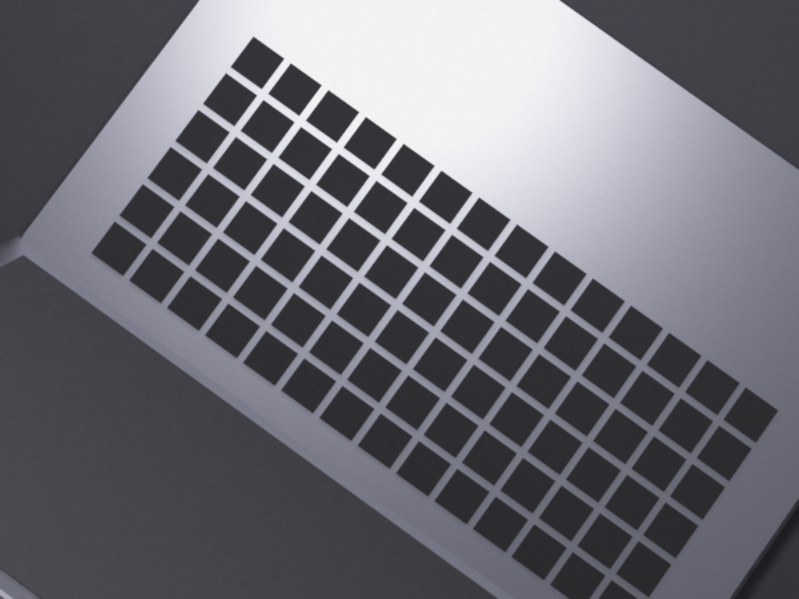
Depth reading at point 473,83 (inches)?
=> approximately 27.5 in
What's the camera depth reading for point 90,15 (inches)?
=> approximately 28.0 in
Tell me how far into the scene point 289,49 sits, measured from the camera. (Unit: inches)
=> approximately 27.5 in
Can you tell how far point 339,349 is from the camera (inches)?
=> approximately 27.0 in
